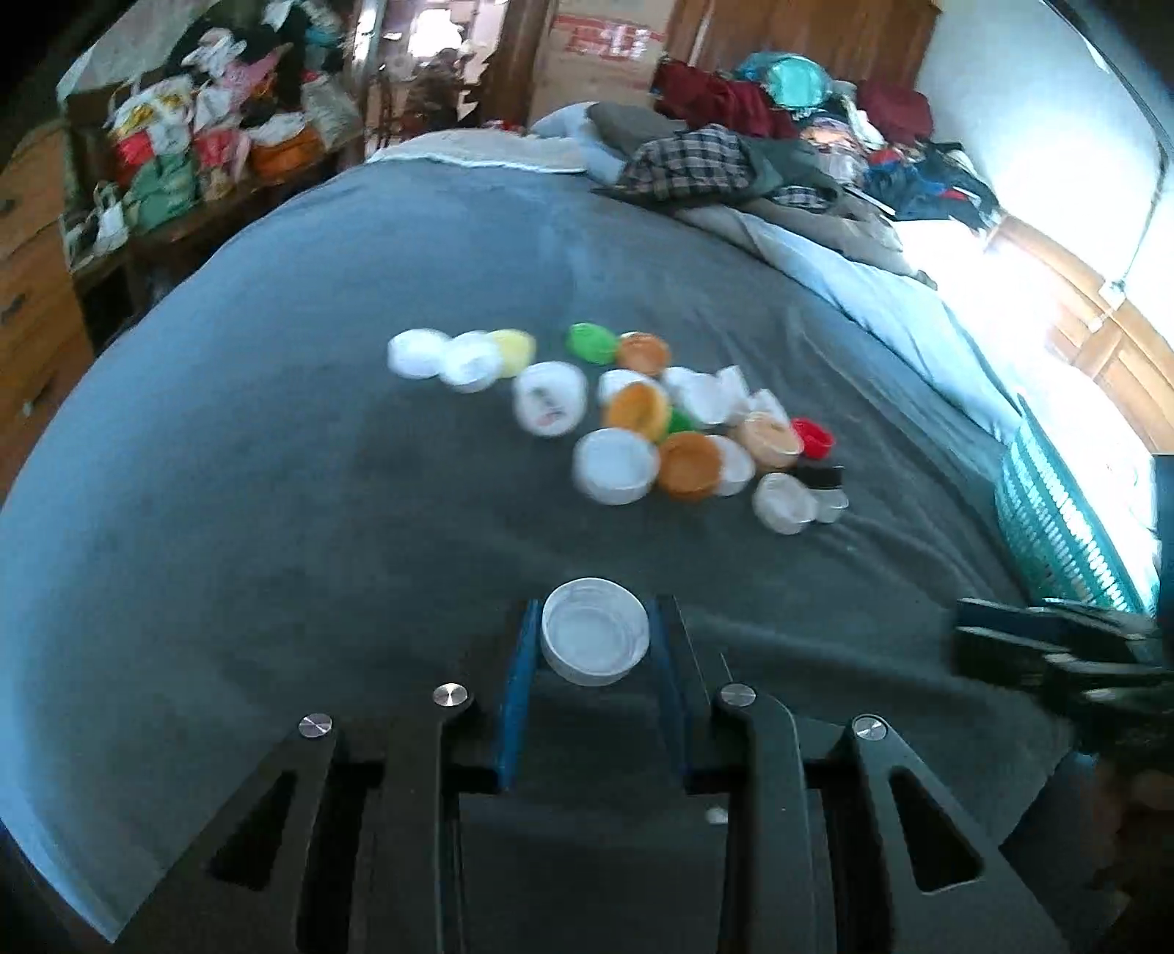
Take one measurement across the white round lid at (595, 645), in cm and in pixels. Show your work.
Real span ≈ 2.9 cm
Endpoints: (595, 577), (595, 687)
Span in pixels = 687 − 577 = 110 px
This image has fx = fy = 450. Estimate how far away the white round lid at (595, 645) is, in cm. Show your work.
Depth = focal length × real span ÷ span in pixels = 450 × 2.9 ÷ 110 = 11.9 cm
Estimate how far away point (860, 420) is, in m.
0.301
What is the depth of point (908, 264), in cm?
66.5
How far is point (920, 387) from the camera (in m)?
0.448
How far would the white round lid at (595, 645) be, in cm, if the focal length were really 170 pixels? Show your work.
Depth = focal length × real span ÷ span in pixels = 170 × 2.9 ÷ 110 = 4.5 cm
